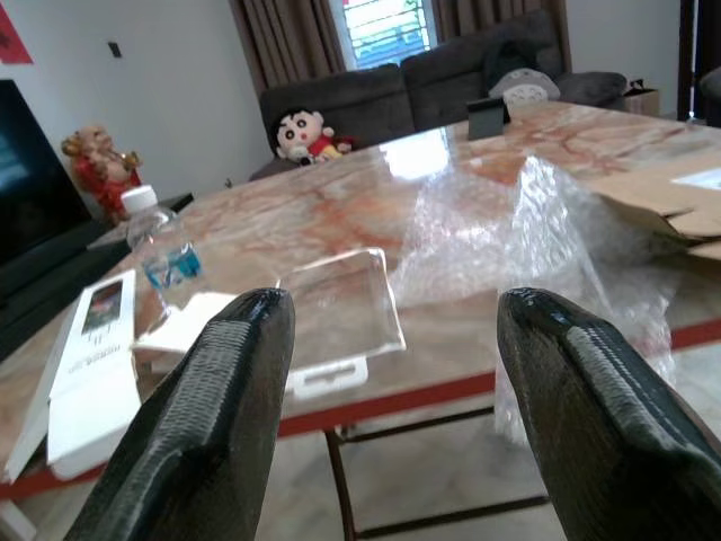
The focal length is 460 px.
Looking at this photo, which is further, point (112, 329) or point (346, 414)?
point (112, 329)

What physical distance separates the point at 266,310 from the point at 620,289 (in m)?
0.27

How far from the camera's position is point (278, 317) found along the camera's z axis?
8.7 centimetres

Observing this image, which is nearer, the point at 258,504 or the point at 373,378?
the point at 258,504

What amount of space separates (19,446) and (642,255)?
422 mm

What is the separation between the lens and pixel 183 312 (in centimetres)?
40.9

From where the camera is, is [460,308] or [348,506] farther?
[348,506]

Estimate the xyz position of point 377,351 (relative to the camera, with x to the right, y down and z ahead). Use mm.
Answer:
(11, 59, 326)

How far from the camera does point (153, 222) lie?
0.43m

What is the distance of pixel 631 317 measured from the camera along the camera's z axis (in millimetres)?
268

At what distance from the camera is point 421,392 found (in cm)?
28.3

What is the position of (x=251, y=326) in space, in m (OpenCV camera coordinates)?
(-0.018, 0.009, 0.074)

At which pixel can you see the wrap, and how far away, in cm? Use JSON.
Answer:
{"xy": [528, 232], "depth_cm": 27.2}

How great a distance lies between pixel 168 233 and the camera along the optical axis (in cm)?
43.6

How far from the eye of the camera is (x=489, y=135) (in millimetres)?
851

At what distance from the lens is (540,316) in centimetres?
8.1

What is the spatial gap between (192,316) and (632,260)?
345mm

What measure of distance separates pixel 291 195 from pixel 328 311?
0.51 metres
